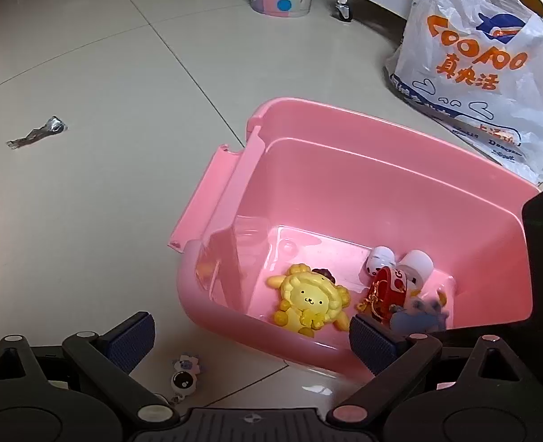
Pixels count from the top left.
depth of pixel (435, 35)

419 millimetres.

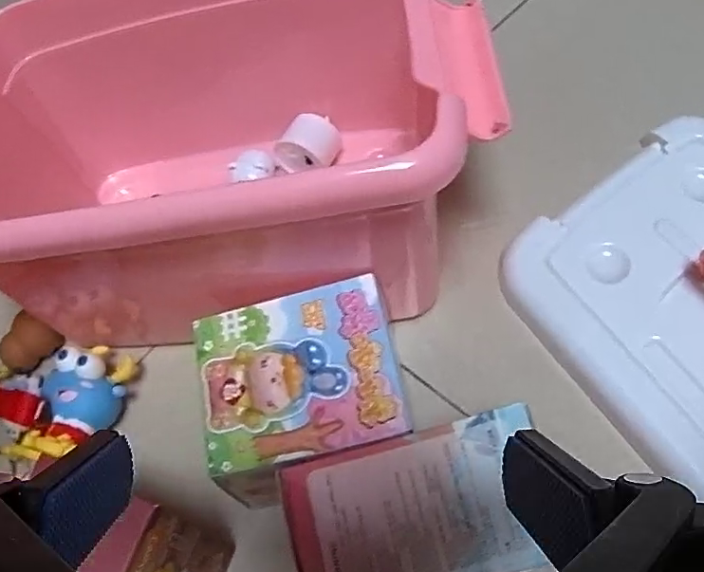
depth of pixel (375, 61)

416 millimetres.

